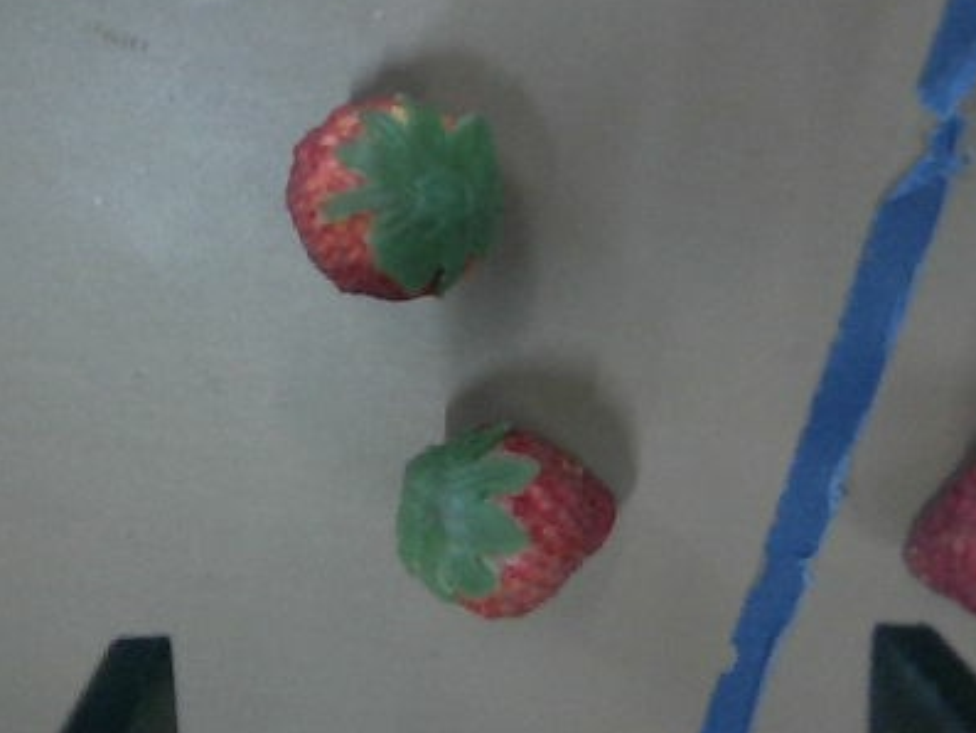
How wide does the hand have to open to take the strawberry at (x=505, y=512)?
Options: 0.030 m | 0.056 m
0.030 m
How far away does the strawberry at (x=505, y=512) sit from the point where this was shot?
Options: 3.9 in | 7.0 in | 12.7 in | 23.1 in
7.0 in
